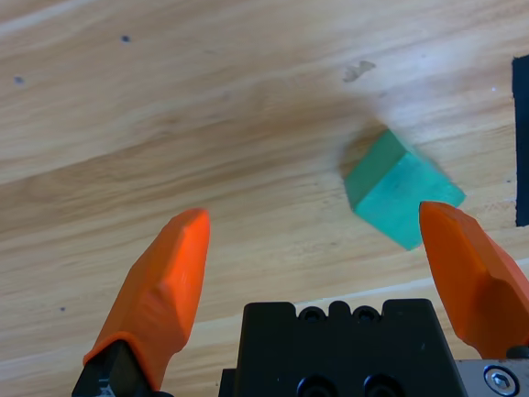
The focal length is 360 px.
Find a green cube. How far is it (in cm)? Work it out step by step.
Location: (394, 179)
Edges: (373, 226), (428, 160)
Apparent size = √((428 - 373)² + (226 - 160)²) = 86 px
True size ≈ 4.1 cm
Distance = focal length · true size / apparent size = 360 · 4.1 / 86 = 17.2 cm
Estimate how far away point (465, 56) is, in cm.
18.3
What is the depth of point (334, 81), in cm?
19.1
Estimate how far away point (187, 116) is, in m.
0.202
